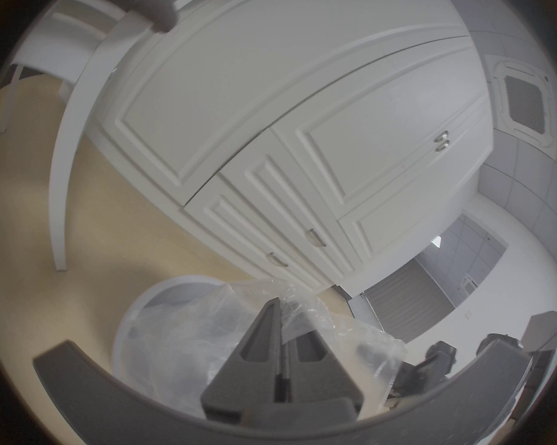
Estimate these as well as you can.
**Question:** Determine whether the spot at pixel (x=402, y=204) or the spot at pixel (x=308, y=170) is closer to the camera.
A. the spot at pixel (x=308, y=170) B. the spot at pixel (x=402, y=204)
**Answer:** A

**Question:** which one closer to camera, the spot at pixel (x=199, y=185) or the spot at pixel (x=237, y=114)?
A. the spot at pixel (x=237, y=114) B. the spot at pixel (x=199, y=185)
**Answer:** A

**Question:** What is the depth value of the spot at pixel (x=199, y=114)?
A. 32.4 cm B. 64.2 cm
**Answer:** A

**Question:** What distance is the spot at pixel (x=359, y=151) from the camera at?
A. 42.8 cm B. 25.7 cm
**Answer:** A

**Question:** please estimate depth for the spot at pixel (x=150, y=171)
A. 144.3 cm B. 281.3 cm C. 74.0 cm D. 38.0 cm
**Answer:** D

